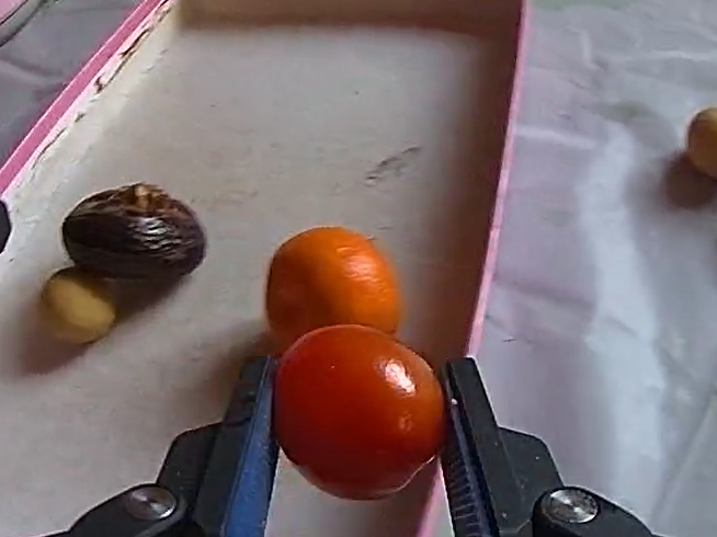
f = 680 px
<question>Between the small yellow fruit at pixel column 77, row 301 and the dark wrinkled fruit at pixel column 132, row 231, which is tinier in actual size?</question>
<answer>the small yellow fruit</answer>
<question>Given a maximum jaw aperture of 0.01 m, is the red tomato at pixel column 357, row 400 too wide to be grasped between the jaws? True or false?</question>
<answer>true</answer>
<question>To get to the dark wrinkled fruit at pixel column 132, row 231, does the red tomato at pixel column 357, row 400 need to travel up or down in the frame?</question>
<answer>up</answer>
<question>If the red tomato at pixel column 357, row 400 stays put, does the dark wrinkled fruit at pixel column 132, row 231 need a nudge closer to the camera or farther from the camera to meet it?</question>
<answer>closer</answer>
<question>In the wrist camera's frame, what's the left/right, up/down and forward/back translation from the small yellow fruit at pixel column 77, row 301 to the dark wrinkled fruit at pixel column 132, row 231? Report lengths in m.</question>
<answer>right: 0.019 m / up: 0.023 m / forward: 0.003 m</answer>
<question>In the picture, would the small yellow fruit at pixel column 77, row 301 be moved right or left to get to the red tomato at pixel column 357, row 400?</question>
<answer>right</answer>
